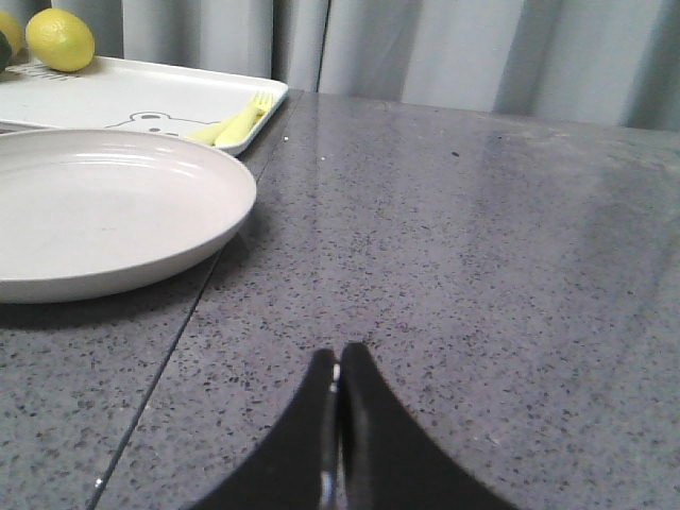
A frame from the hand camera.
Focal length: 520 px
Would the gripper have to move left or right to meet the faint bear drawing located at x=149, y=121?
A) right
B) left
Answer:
B)
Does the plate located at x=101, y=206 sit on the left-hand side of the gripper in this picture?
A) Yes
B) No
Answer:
A)
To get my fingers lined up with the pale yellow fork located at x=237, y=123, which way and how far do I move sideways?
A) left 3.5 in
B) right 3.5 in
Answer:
A)
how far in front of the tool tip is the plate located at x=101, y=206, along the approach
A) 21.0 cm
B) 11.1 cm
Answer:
A)
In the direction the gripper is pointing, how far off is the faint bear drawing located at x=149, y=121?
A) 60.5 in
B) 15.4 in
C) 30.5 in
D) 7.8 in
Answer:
B)
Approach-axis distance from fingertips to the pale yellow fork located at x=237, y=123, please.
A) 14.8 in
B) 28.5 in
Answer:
A)
